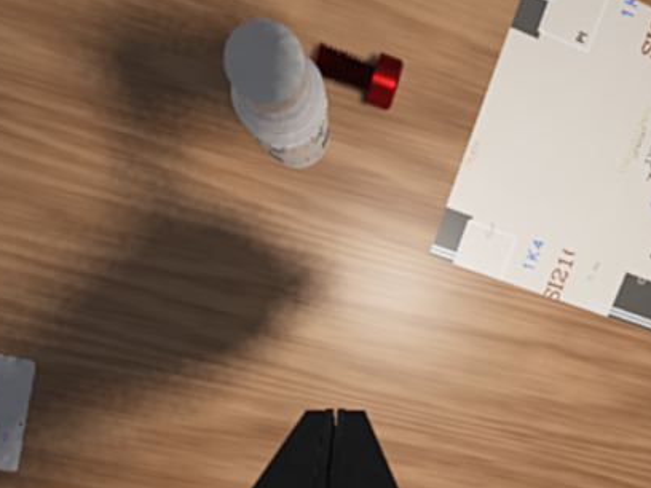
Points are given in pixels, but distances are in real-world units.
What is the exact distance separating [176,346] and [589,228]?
0.315m

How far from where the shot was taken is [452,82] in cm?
28.8

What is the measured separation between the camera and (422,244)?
0.292 meters

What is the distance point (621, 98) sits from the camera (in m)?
0.283

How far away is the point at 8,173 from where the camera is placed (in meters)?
0.303

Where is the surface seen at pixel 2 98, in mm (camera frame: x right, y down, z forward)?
(-197, -86, 301)

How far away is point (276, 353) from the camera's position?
0.299 meters

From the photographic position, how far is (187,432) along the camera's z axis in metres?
0.304

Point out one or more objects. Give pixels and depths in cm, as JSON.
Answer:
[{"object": "bottle", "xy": [275, 90], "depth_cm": 16.9}, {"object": "bolt", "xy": [361, 74], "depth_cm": 27.0}]

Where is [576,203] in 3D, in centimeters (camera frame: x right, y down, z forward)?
(18.8, -2.8, 28.6)

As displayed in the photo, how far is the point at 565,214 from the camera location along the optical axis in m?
0.287

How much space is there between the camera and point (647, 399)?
0.288m
